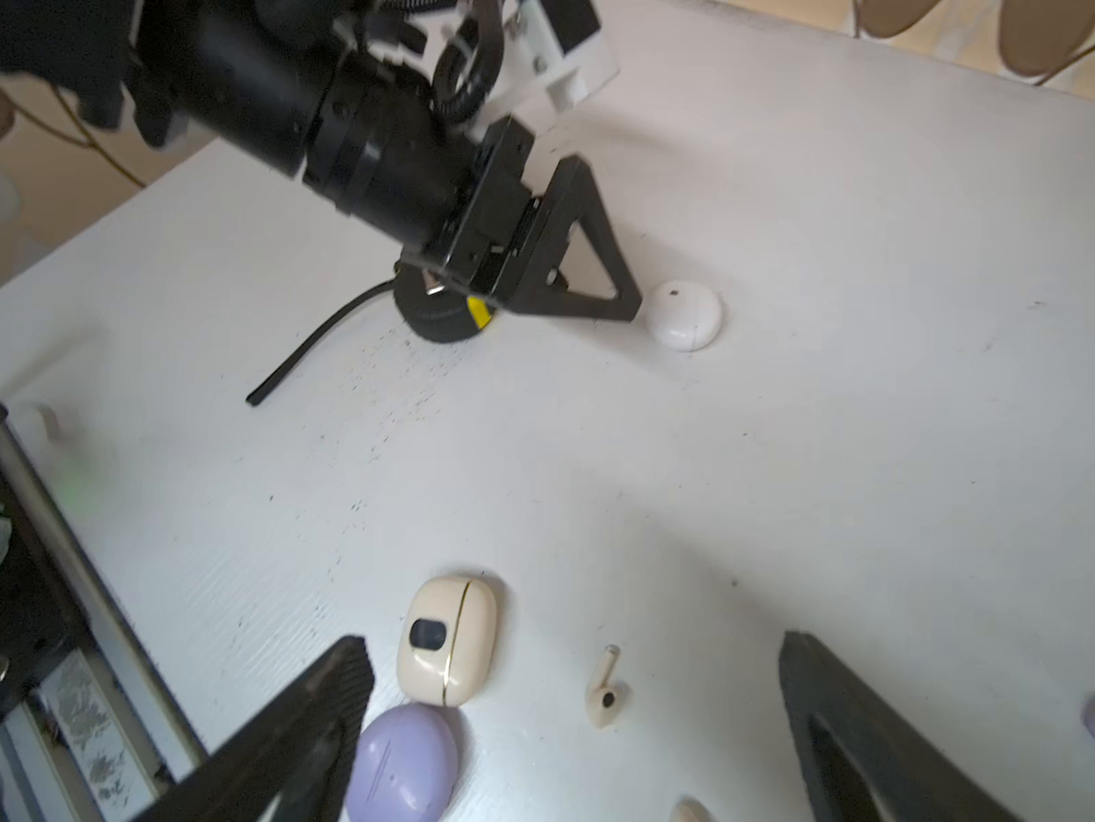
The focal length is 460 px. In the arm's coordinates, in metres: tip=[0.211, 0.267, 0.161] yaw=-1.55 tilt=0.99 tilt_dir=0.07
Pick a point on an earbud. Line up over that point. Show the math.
Earbud: at (601, 694)
Where the gripper would land: (595, 672)
Offset right in the image: about 0.003 m
Offset up in the image: about -0.009 m
Image right, in the arm's axes = (cos(yaw), sin(yaw)) = (cos(-1.55), sin(-1.55)) = (0.021, -1.000)
Image up, in the arm's axes = (-sin(yaw), cos(yaw)) = (1.000, 0.021)
Move = offset right * image right + offset up * image up = 0.003 * (0.021, -1.000) + (-0.009) * (1.000, 0.021) = (-0.009, -0.003) m
Goal = tip + move = (0.211, 0.267) + (-0.009, -0.003) = (0.202, 0.264) m
Distance to move = sqrt((-0.009)^2 + (-0.003)^2) = 0.009 m
Lined up already (within 0.02 m)? 0.009 < 0.02, so yes
